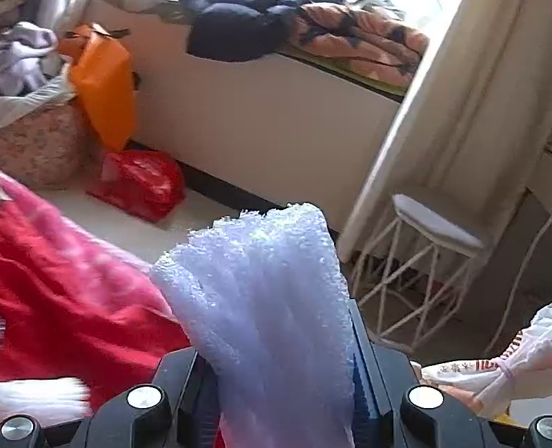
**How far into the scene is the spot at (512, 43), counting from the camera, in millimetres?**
Around 1114 millimetres.

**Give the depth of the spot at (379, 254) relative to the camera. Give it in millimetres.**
1303 millimetres, roughly.

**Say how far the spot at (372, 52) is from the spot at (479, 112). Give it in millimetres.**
About 416 millimetres, straight-line.

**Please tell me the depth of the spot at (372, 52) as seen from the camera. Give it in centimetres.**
The spot at (372, 52) sits about 134.4 centimetres away.

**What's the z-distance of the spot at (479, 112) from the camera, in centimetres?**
123.4 centimetres, roughly.

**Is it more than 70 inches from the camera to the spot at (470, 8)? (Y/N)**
N

